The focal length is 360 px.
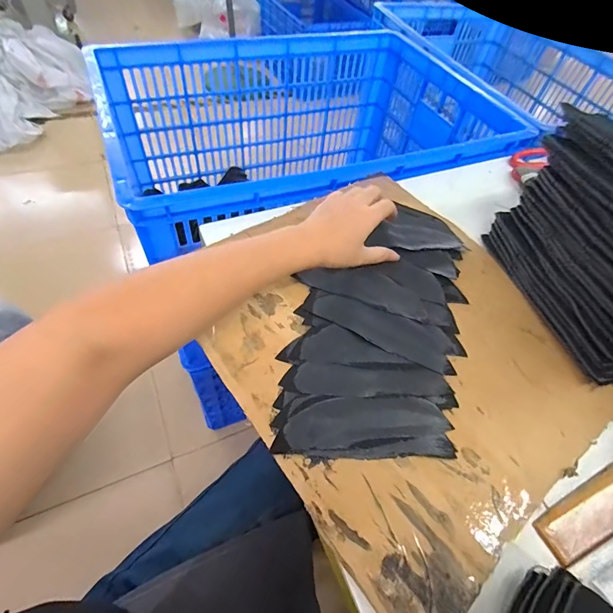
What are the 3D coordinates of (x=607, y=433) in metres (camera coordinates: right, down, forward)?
(0.271, 0.115, 0.327)

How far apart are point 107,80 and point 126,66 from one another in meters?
0.043

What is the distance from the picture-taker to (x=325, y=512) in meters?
0.271

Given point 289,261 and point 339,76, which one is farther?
point 339,76

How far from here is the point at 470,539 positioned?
0.270 m

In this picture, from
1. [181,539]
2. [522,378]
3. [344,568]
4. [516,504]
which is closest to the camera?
[344,568]

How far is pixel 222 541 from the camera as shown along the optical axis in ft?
1.264

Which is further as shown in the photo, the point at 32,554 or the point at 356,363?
the point at 32,554

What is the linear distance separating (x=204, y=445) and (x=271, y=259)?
2.844 feet

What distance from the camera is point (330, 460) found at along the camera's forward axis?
0.293 meters

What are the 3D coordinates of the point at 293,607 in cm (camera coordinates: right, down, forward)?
(-1.5, 34.1, 41.0)

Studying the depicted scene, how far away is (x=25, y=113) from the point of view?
185.1 cm

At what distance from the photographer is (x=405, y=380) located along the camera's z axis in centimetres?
33.6

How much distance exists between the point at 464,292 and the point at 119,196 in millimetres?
409

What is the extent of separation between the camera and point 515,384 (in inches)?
13.69

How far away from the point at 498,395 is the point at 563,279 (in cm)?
13.9

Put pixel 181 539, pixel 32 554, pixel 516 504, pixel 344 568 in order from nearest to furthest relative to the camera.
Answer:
pixel 344 568 → pixel 516 504 → pixel 181 539 → pixel 32 554

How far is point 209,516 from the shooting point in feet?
1.331

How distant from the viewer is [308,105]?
0.877 metres

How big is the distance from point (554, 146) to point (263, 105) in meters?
0.659

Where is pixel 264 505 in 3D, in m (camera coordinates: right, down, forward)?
(-0.047, 0.224, 0.409)

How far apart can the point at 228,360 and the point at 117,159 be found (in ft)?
1.075
